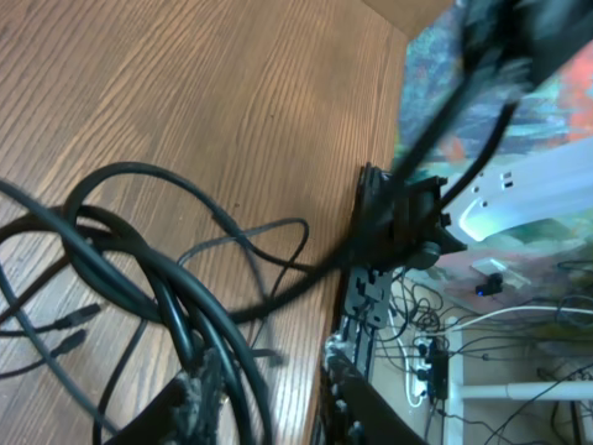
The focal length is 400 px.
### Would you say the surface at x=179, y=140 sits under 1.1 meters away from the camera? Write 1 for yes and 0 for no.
1

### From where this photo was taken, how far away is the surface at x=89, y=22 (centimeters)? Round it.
About 48 centimeters

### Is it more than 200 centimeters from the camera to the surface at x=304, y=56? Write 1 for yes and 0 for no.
0

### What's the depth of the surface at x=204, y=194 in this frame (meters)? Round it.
About 0.48 meters

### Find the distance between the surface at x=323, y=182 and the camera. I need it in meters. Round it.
About 0.60 meters

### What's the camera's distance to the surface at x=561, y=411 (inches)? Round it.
About 86 inches

